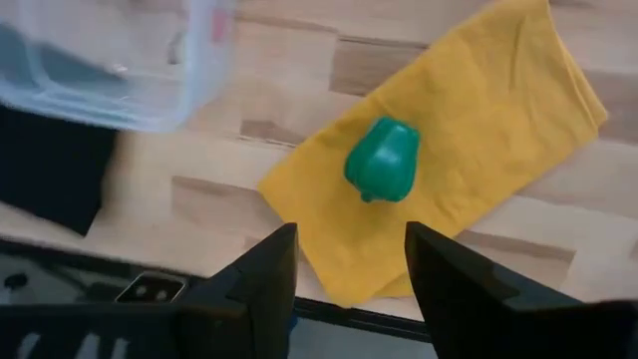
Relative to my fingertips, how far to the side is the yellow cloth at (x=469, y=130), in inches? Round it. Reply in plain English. The arm's lateral step to align the jaws with the yellow cloth at (x=469, y=130) is 4 in right.
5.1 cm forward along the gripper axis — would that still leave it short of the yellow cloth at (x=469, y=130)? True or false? True.
